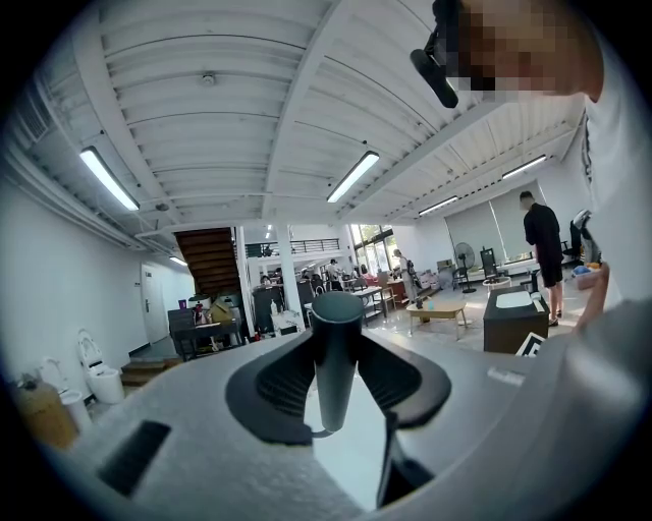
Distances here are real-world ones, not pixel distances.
Next, the distance between the spot at (x=345, y=124) and the spot at (x=300, y=242). Roughly is fine. Approximately 16 ft.
Next, the distance between the spot at (x=248, y=220) and the spot at (x=397, y=198). Roughly is fine. Approximately 12 ft.
Next, the distance between the spot at (x=380, y=189) and the spot at (x=355, y=133). Roughly is fine. Approximately 4 ft.
Range to the spot at (x=226, y=309)? Roughly is fine. Approximately 8 ft.
Answer this for the image: the spot at (x=397, y=198) closer to the camera than the spot at (x=300, y=242)? (yes/no) Yes.
Work out which of the spot at (x=248, y=220) and the spot at (x=345, y=124) is closer to the camera. The spot at (x=345, y=124).
Assess if the spot at (x=355, y=133) is at a larger distance from the camera than the spot at (x=380, y=189). (yes/no) No.
